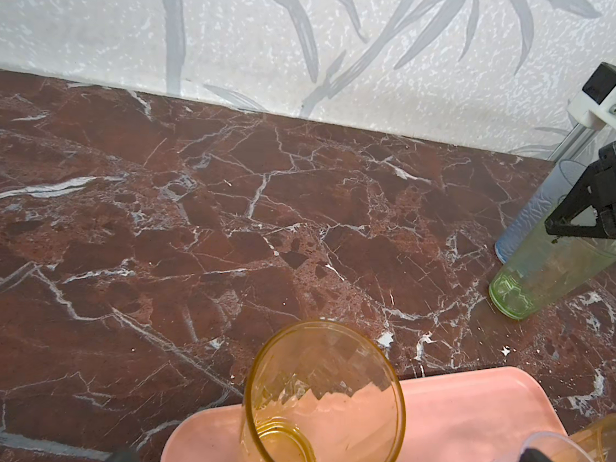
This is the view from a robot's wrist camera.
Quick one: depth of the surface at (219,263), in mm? ~392 millimetres
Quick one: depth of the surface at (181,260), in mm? ~381 millimetres
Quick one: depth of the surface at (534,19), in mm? ~613 millimetres
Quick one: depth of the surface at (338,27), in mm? ~568 millimetres
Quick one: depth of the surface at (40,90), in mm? ~484 millimetres
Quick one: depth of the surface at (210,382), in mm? ~312 millimetres
